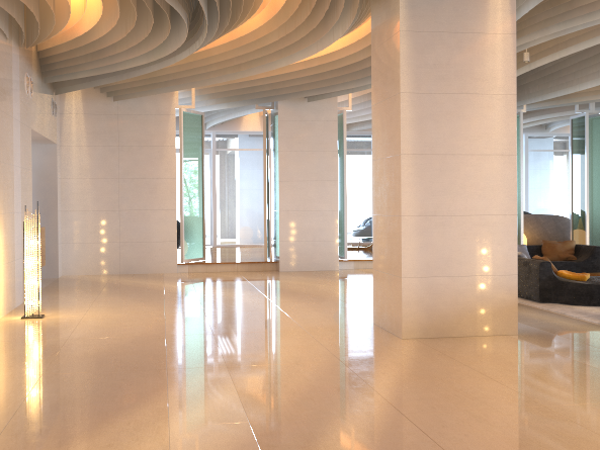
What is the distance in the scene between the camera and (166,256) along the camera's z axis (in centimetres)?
1849

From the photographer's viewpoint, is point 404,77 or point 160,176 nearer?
point 404,77

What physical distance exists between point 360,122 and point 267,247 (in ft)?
22.5

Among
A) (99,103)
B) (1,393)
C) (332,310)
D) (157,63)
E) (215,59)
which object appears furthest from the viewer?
(99,103)

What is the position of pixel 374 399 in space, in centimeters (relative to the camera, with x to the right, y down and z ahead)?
(53, 123, 629)

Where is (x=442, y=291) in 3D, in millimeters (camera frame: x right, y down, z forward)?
(1462, 684, 9148)

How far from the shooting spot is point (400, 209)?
29.8 feet

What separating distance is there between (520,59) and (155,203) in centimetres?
802

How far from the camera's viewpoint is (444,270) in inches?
360

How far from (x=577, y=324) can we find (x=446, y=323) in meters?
1.85

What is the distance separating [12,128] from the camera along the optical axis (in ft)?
40.4

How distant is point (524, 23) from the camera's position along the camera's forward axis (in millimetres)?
11621

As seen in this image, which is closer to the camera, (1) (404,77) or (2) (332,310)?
(1) (404,77)

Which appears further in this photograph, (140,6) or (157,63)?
(157,63)

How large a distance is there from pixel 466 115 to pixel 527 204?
18.8 m

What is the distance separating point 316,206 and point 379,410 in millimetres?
12797

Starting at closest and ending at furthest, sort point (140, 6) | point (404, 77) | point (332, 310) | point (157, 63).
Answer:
point (404, 77)
point (332, 310)
point (140, 6)
point (157, 63)

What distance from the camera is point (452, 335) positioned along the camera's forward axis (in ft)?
30.1

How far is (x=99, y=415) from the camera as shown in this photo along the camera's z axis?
596cm

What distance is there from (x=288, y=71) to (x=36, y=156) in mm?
5177

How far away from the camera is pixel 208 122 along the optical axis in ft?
80.1

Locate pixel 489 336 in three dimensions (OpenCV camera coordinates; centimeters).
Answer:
(195, 115, 921)

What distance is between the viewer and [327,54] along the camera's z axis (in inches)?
609
